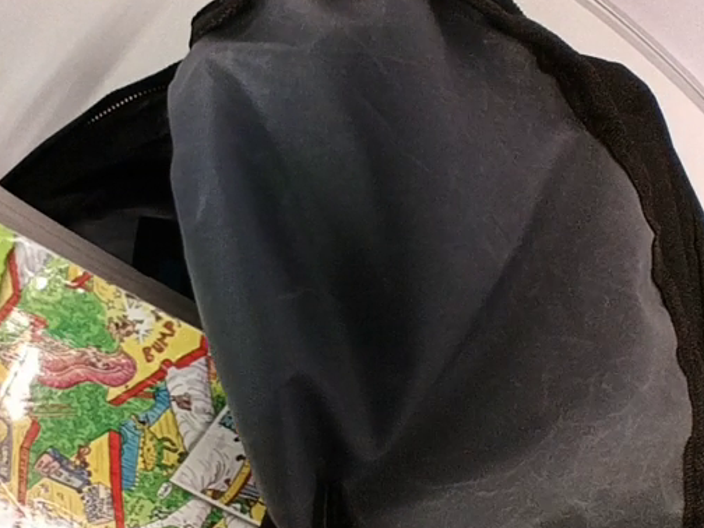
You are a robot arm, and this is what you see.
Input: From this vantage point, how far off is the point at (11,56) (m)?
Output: 0.241 m
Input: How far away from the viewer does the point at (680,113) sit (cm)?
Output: 31.9 cm
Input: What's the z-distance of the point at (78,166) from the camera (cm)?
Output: 18.0 cm
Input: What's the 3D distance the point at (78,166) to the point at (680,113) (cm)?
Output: 41.9 cm
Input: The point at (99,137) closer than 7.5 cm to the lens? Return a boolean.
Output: false
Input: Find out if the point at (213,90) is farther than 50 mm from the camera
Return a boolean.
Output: true
